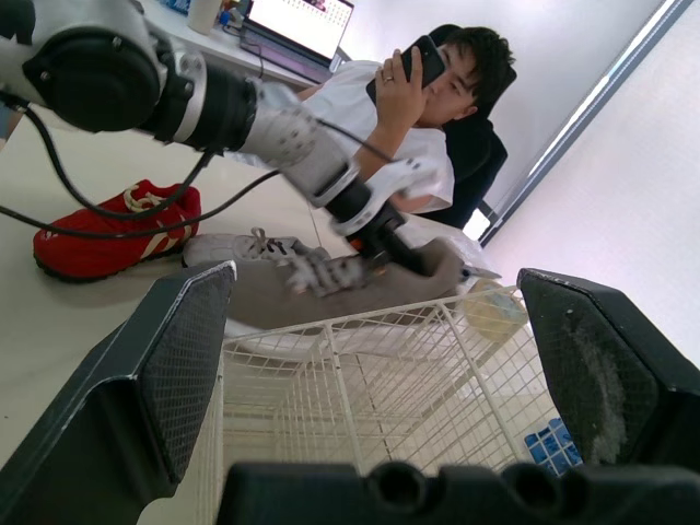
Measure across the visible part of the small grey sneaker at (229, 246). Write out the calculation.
Real size ≈ 12.2 cm
Opposite edges: (184, 249), (300, 242)
Apparent size = √((300 − 184)² + (249 − 242)²) = 116 px
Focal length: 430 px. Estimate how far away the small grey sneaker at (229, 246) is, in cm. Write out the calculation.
Depth = focal length × real size ÷ apparent size = 430 × 12.2 ÷ 116 = 45.2 cm
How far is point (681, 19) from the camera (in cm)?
87.1
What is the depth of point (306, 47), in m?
1.332
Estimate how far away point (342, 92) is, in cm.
101.1
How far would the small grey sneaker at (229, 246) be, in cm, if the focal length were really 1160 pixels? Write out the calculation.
Depth = focal length × real size ÷ apparent size = 1160 × 12.2 ÷ 116 = 122.0 cm
